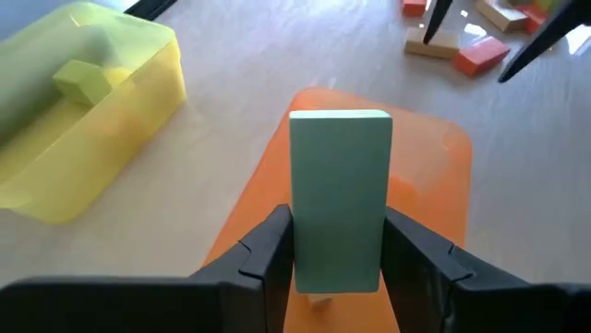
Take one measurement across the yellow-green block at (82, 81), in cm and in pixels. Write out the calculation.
Physical size ≈ 4.1 cm
Edge pixels: (68, 96), (98, 66)
Apparent size = √((98 − 68)² + (96 − 66)²) = 42 px
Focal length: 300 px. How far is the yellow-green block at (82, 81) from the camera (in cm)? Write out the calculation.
Depth = focal length × physical size ÷ apparent size = 300 × 4.1 ÷ 42 = 29.3 cm
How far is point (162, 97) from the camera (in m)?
0.274
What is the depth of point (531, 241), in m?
0.231
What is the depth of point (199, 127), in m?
0.288
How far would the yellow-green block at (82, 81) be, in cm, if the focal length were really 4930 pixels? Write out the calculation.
Depth = focal length × physical size ÷ apparent size = 4930 × 4.1 ÷ 42 = 481.3 cm
